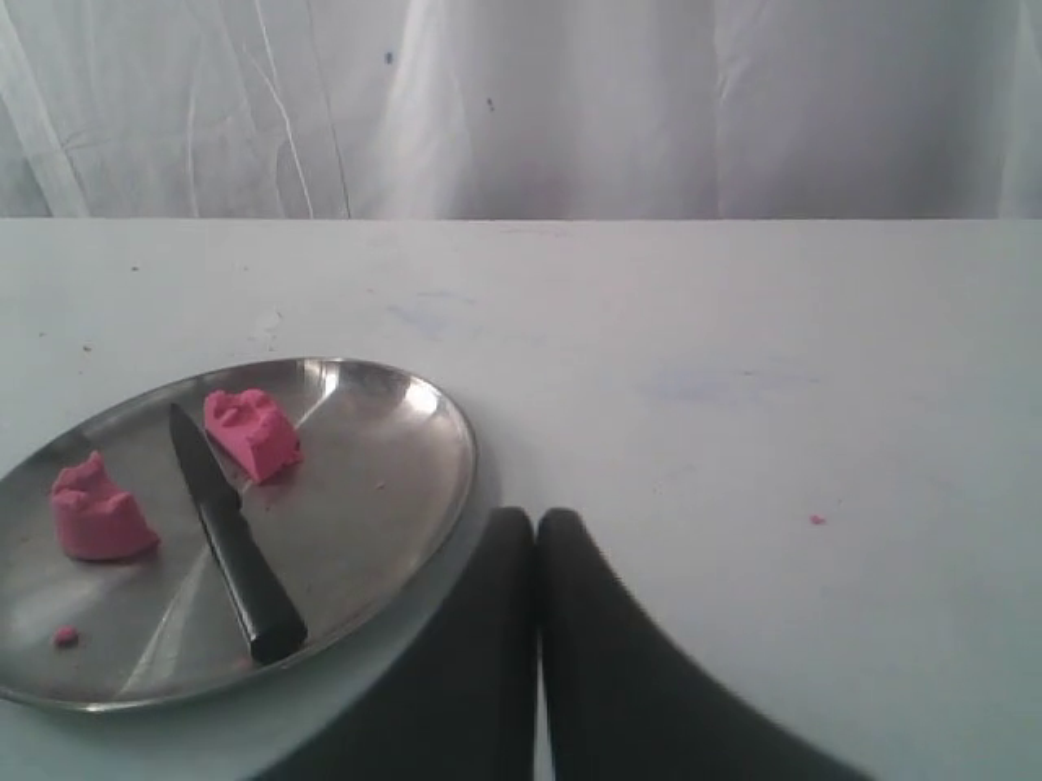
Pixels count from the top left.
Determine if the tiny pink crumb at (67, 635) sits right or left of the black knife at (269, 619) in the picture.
left

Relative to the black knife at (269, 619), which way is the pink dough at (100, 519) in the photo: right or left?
left

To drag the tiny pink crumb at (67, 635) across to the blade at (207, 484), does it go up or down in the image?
up

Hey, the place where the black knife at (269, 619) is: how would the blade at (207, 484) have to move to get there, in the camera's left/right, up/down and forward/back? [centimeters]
6 cm right, 4 cm down, 9 cm back

